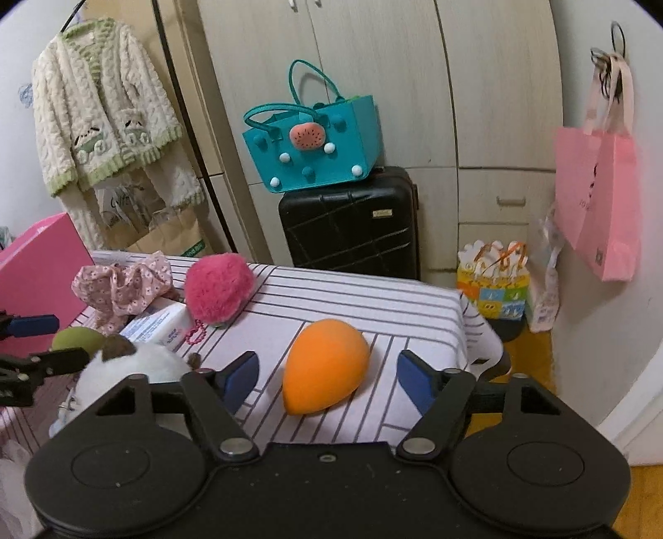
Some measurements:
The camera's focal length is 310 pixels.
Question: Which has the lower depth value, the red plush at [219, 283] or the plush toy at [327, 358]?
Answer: the plush toy

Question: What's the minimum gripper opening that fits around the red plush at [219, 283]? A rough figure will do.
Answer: 2in

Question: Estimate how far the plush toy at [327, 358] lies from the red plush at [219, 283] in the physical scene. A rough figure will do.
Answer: 4in

